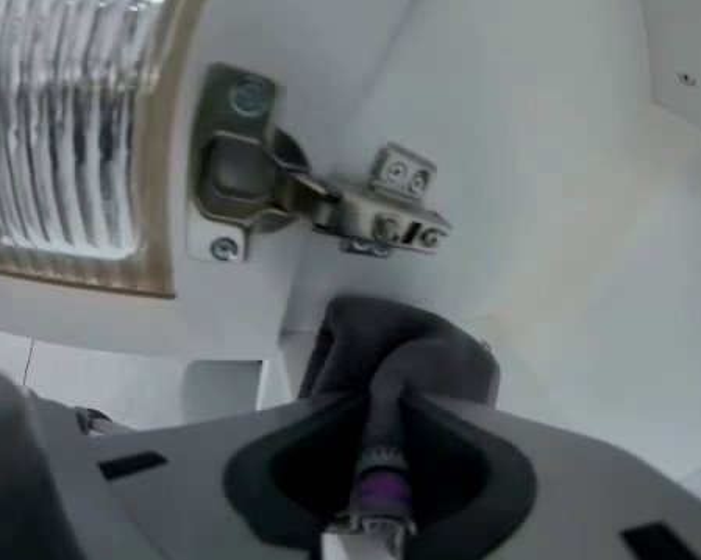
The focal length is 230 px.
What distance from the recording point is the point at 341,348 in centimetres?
11.7

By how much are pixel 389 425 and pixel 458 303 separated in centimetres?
11.6

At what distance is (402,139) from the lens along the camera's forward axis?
0.075 metres

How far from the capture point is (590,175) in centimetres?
11.9

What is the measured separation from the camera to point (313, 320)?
0.135 metres

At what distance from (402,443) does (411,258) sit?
91 mm

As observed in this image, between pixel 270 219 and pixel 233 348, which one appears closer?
pixel 270 219

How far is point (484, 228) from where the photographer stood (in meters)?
0.122

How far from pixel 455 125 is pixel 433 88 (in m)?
0.018

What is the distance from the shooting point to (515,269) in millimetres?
170

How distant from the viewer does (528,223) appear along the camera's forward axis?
0.133 meters

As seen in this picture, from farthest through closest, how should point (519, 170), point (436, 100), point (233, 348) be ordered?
point (233, 348), point (519, 170), point (436, 100)

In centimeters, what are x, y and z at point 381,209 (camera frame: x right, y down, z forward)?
(1.1, -2.5, 8.1)

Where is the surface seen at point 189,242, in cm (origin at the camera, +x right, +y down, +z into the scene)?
(-5.7, -1.3, 7.8)

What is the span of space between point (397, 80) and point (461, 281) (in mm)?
132

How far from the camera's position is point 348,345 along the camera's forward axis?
0.117 m

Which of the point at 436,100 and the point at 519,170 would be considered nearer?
the point at 436,100
